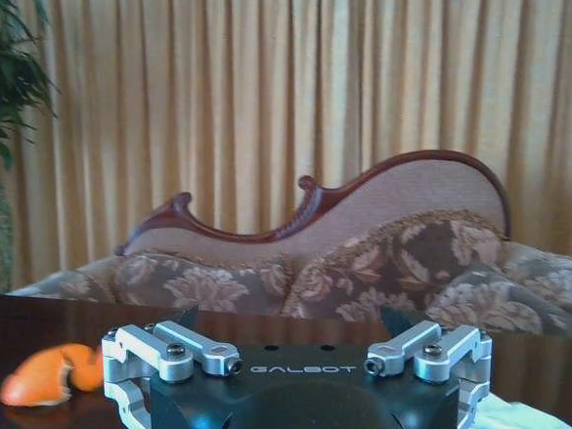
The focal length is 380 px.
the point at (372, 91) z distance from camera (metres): 2.1
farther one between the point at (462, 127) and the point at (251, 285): point at (462, 127)
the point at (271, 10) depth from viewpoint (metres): 2.1
